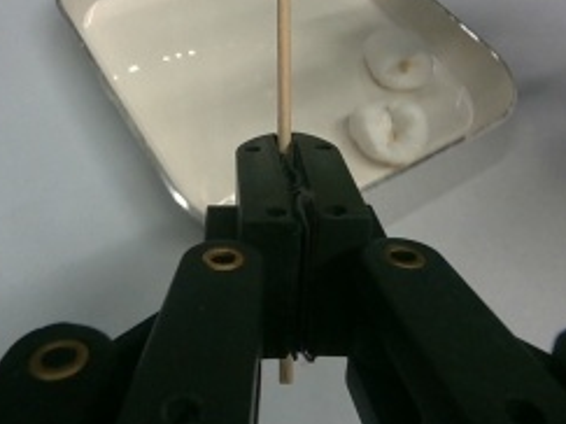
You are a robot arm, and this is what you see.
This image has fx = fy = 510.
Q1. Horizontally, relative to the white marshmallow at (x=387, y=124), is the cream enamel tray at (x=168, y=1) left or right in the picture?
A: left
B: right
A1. A: left

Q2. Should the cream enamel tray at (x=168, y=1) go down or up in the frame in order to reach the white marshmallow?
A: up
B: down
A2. B: down

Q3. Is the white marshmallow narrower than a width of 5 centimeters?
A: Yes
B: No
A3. A: Yes

